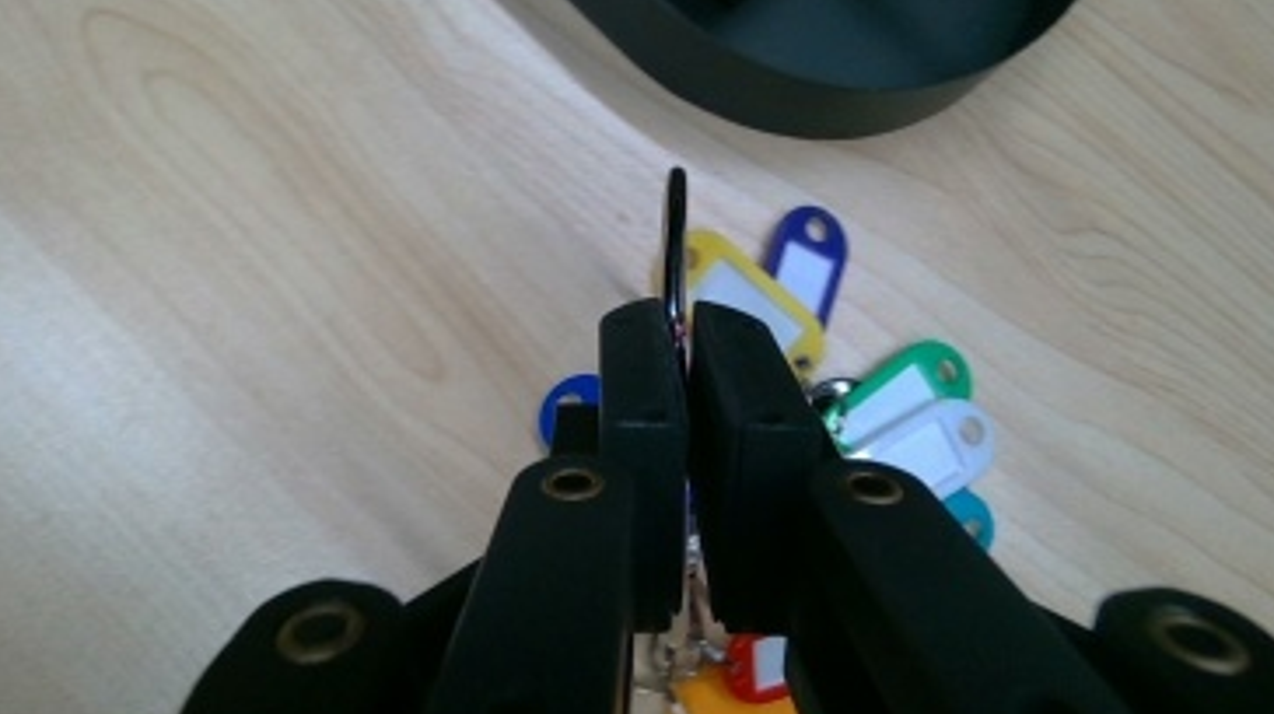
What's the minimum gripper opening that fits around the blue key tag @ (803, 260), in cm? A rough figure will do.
2cm
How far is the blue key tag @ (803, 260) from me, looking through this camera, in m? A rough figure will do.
0.19m
